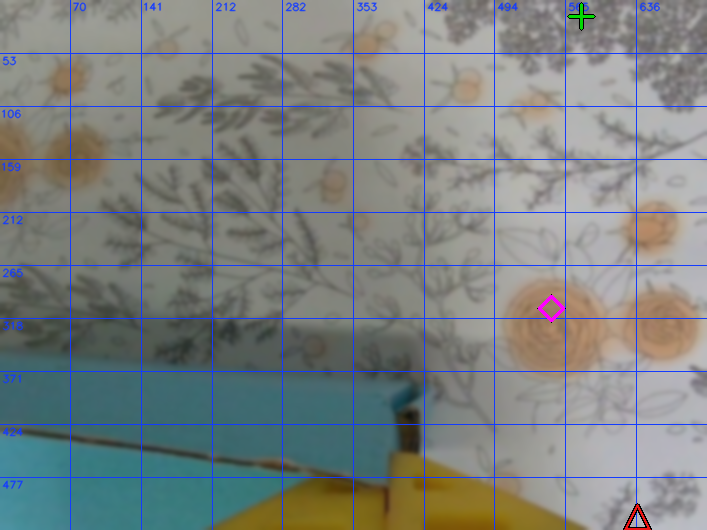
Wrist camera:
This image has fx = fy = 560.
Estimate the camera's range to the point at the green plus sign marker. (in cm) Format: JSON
{"value_cm": 22.9}

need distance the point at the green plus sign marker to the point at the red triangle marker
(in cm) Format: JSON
{"value_cm": 20.2}

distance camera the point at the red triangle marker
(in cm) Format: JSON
{"value_cm": 20.8}

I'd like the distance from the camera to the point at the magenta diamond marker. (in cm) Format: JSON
{"value_cm": 22.0}

